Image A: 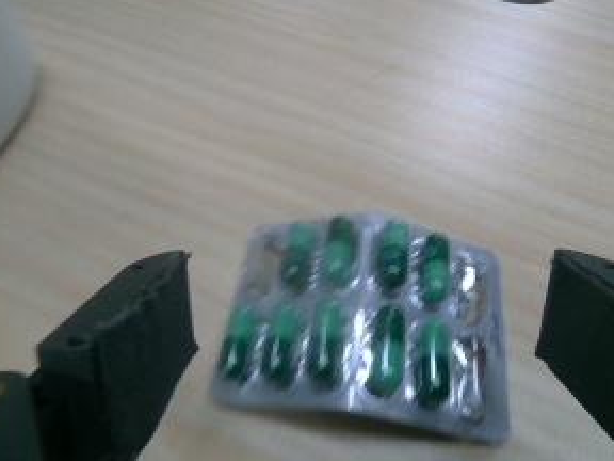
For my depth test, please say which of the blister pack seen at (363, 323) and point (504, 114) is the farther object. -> Point (504, 114)
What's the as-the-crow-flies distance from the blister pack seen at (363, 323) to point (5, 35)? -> ~16.3cm
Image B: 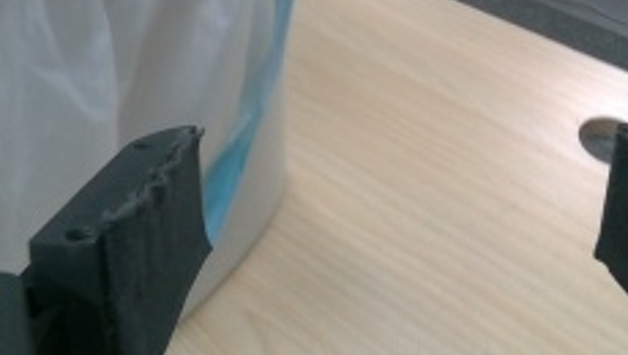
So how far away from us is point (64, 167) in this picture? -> ~18.6cm
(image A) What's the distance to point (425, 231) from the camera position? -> ~13.8cm
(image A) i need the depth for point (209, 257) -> ~15.0cm
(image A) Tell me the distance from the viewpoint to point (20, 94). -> ~17.9cm
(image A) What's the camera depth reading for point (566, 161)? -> ~16.9cm
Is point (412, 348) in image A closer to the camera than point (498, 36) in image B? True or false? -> True
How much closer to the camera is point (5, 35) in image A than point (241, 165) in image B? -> 9.5cm
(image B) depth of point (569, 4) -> ~155.6cm
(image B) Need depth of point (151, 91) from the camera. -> ~20.3cm
